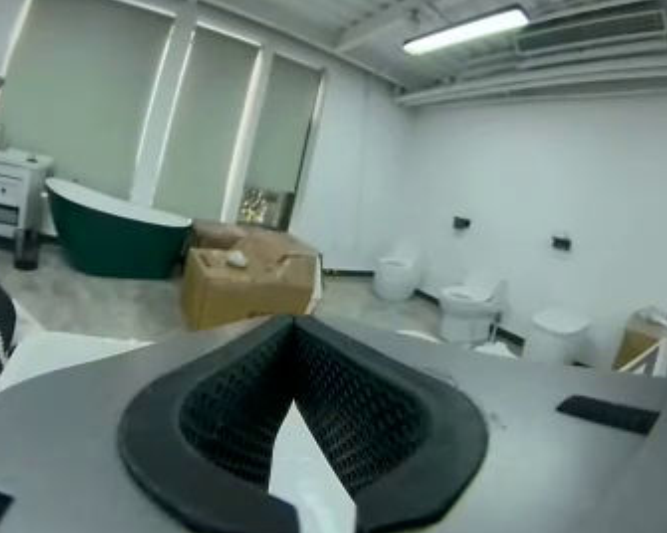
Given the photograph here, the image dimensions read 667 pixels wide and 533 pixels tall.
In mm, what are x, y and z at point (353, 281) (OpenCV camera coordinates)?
(231, 175, 3625)

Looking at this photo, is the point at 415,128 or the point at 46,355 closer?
the point at 46,355

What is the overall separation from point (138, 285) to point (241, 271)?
34.49 inches

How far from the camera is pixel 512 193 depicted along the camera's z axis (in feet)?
8.872

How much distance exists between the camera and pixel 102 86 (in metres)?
1.760

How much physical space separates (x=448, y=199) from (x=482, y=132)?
2.677ft

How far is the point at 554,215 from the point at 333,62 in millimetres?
2686

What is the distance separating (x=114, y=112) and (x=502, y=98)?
375.8 cm

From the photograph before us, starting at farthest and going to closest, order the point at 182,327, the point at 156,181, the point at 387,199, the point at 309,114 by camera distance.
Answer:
the point at 387,199
the point at 309,114
the point at 156,181
the point at 182,327

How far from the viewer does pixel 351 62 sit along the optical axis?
2.899 meters

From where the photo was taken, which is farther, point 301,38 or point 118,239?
point 301,38

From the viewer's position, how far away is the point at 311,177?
311.6 centimetres

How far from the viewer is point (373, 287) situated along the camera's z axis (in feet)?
11.746

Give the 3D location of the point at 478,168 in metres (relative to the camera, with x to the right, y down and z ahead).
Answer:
(1.548, -0.944, 2.947)

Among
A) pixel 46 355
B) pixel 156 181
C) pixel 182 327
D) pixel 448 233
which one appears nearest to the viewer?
pixel 46 355

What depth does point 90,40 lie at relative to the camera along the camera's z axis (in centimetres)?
153.5

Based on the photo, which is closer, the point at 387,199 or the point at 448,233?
the point at 448,233

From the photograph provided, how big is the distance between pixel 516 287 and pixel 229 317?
8.172 ft

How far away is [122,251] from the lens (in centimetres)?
182.8

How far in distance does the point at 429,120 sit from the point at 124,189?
3469mm

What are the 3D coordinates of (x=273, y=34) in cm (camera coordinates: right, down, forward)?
(-54.2, -228.5, 234.6)

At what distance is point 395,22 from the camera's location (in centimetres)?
186.3

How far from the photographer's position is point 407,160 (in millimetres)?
3696
